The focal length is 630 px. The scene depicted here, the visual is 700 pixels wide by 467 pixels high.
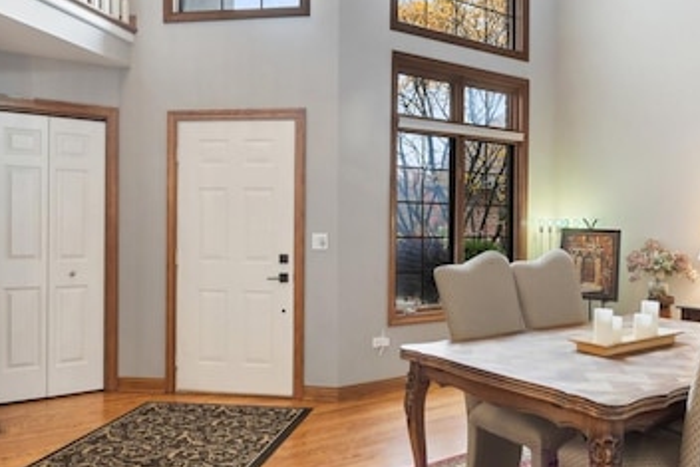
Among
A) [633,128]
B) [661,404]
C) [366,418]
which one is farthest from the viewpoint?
[633,128]

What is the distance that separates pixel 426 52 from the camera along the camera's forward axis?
193 inches

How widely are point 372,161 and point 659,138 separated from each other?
223 cm

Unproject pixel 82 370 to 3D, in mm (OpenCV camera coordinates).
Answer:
(-1888, 980, 4796)

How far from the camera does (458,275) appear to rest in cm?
287

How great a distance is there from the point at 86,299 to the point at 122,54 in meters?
1.77

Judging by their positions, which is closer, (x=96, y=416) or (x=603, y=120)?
(x=96, y=416)

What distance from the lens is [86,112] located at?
475cm

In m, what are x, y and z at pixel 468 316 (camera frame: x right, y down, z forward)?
(0.55, 0.38, 2.86)

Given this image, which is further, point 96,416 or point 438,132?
point 438,132

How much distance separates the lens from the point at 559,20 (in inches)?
216

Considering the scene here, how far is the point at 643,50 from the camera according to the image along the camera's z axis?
4768 mm

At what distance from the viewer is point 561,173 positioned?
5.47 meters

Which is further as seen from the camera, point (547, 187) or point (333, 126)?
point (547, 187)

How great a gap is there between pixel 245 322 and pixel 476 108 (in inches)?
100

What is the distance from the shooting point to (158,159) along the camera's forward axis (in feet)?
15.7

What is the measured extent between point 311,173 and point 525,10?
253 cm

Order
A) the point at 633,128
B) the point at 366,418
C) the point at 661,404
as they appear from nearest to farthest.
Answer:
1. the point at 661,404
2. the point at 366,418
3. the point at 633,128

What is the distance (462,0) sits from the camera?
526 cm

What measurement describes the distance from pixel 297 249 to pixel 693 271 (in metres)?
2.90

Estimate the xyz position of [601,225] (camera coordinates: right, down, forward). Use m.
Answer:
(2.11, -0.07, 5.09)

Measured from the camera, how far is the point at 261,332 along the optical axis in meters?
4.62

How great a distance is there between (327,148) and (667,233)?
266cm
